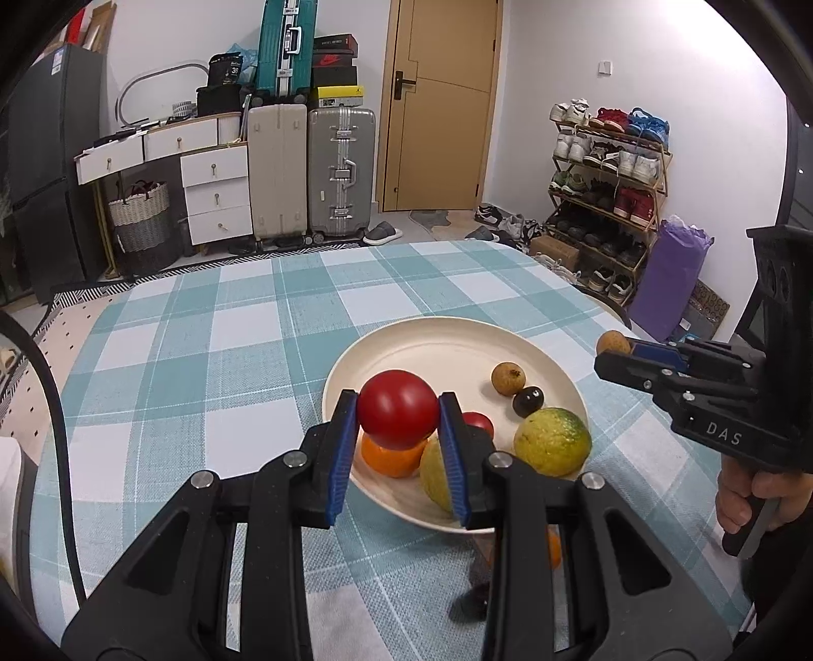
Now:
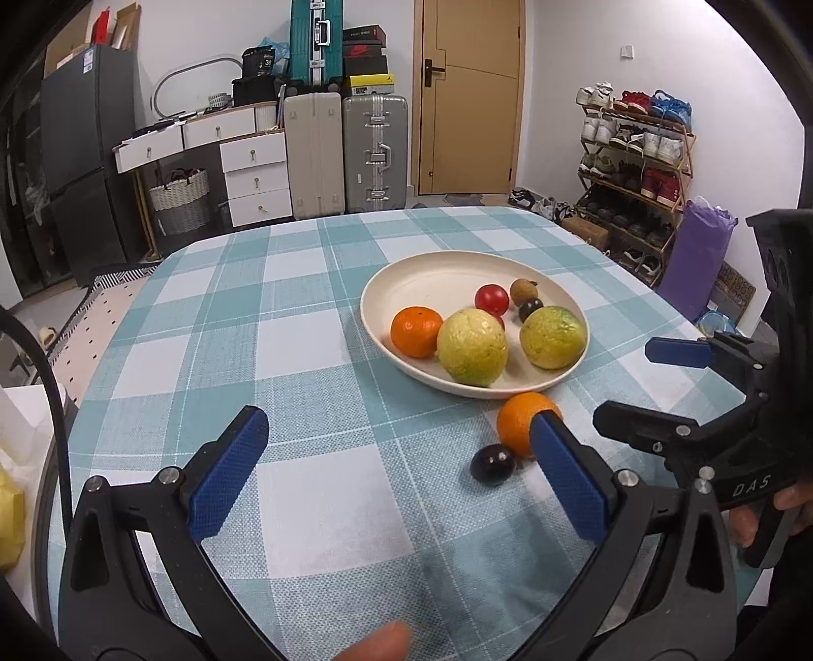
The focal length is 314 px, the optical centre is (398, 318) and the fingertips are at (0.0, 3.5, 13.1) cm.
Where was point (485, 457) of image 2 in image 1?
[481, 598]
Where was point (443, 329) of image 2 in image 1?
[428, 458]
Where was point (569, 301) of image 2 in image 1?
[566, 382]
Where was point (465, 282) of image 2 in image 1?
[444, 353]
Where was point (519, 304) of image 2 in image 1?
[512, 395]
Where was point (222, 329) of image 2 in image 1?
[165, 419]
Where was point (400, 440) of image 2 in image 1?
[381, 578]
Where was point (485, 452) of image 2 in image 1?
[481, 592]
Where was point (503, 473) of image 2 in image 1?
[495, 604]
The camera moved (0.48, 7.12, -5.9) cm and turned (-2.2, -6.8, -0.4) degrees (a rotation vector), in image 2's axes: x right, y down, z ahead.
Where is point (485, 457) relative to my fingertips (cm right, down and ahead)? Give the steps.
Same point in image 1: (481, 598)
Lens distortion: too large to triangulate
Depth ≈ 17.7 cm
Right of the camera ≈ 5.5 cm
Down from the camera ≈ 8.7 cm
From the fingertips = (right, down, depth) − fingertips = (5.5, 8.7, 17.7) − (0.0, 3.5, 13.1) = (5.5, 5.2, 4.6) cm
Is that point where the fingertips would close? no
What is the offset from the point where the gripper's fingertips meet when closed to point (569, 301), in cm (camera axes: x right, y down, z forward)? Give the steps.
Same point in image 1: (566, 382)
Lens distortion: too large to triangulate
Depth ≈ 30.3 cm
Right of the camera ≈ 18.6 cm
Down from the camera ≈ -1.9 cm
From the fingertips = (right, down, depth) − fingertips = (18.6, -1.9, 30.3) − (0.0, 3.5, 13.1) = (18.6, -5.4, 17.2) cm
Is that point where the fingertips would close? no
